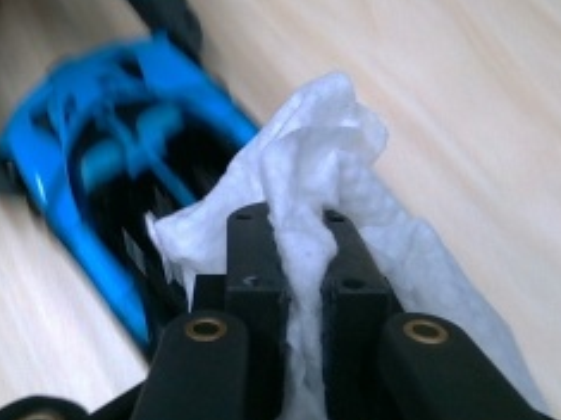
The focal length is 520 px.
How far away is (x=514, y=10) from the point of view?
19.1cm

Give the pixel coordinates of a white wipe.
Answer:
[325,146]

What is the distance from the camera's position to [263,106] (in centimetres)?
17.7

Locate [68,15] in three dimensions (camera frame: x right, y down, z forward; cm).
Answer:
(-8.4, -7.7, 19.8)

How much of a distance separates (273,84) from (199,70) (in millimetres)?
32

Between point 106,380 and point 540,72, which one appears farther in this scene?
point 540,72

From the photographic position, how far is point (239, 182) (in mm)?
103

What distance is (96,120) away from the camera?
14.8cm

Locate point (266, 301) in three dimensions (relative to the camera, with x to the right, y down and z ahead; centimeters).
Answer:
(-0.2, 1.3, 7.2)

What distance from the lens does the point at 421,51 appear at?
184 mm

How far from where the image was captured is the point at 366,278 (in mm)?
78

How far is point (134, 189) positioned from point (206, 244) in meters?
0.051

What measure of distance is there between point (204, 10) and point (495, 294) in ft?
0.464

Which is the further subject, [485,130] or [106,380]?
[485,130]

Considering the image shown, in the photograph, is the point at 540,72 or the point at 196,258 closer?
the point at 196,258

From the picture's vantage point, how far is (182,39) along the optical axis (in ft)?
0.532

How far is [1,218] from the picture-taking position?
0.161 m

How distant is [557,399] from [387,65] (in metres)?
0.112
